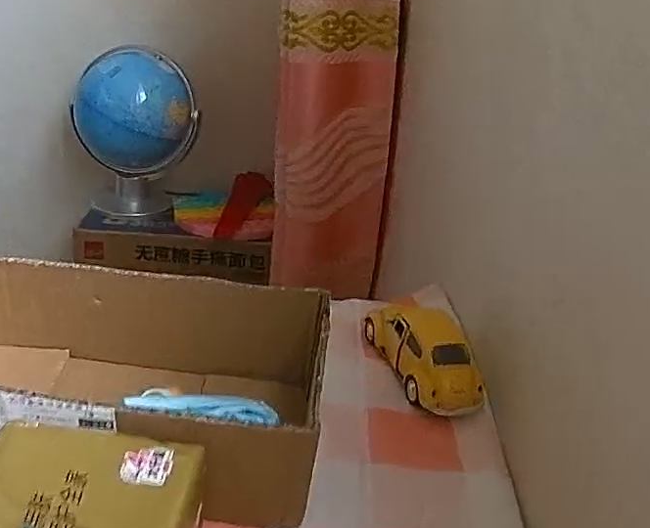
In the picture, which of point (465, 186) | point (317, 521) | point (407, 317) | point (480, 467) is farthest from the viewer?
point (465, 186)

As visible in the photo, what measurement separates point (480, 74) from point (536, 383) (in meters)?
0.277

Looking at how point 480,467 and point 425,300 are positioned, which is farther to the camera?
point 425,300

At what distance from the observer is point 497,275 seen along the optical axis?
497 millimetres

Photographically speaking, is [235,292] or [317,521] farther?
[235,292]

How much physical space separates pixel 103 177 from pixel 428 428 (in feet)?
3.516

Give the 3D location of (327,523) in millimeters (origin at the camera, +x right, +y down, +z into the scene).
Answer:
(4, 129, 352)

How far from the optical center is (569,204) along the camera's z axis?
0.381 m

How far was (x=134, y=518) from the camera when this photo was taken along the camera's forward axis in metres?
0.258

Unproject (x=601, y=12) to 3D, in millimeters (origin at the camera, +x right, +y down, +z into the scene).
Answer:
(146, -131, 341)

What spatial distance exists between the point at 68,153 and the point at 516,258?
1.086 metres

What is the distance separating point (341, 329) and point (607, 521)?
286mm

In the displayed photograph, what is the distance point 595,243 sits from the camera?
344mm

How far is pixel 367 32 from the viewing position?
0.883 metres

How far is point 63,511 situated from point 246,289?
0.203 metres

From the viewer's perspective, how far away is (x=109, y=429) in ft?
1.027

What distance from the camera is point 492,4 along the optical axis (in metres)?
0.533

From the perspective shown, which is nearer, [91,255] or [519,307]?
[519,307]

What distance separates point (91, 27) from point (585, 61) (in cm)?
109.1

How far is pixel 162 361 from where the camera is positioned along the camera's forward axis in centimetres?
45.1

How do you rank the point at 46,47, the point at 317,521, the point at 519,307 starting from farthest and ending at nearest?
the point at 46,47 > the point at 519,307 > the point at 317,521

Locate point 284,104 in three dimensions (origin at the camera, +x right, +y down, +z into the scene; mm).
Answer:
(-47, -207, 933)

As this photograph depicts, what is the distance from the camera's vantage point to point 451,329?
0.476 metres
